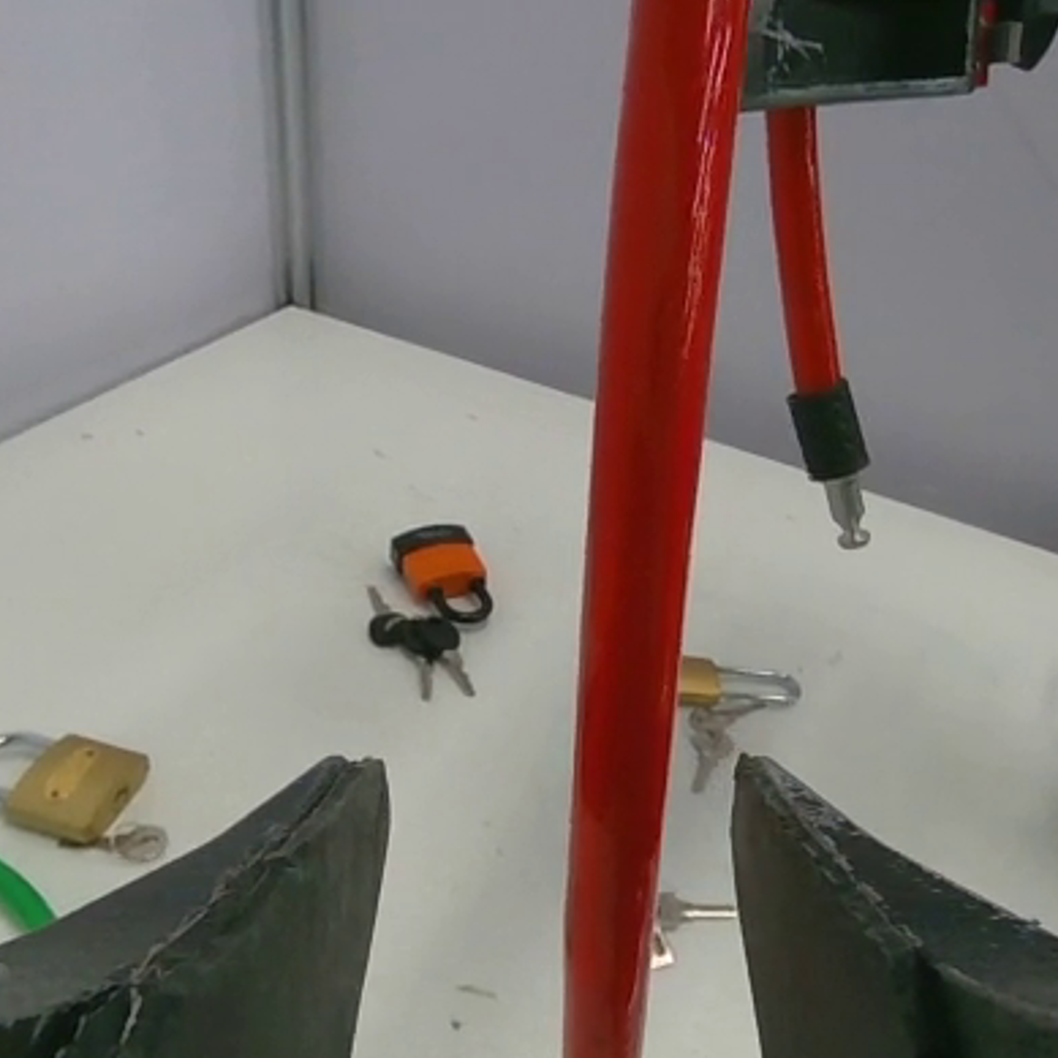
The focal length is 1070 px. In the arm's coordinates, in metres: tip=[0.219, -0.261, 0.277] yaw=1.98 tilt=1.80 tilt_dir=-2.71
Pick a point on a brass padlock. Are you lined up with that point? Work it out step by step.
Brass padlock: at (77, 784)
Going straight down, the gripper lands at: (554, 781)
Offset right in the picture ~ -0.186 m
Offset up in the picture ~ 0.215 m
Picture right, in the arm's axes = (cos(yaw), sin(yaw)) = (cos(1.98), sin(1.98)) = (-0.398, 0.917)
Picture up, in the arm's axes = (-sin(yaw), cos(yaw)) = (-0.917, -0.398)
Move = offset right * picture right + offset up * picture up = -0.186 * (-0.398, 0.917) + 0.215 * (-0.917, -0.398) = (-0.123, -0.256) m
New position = tip + move = (0.219, -0.261) + (-0.123, -0.256) = (0.096, -0.517) m
Distance to move = sqrt((-0.123)**2 + (-0.256)**2) = 0.284 m
Lined up (within 0.02 m)? 0.284 >= 0.02, so no
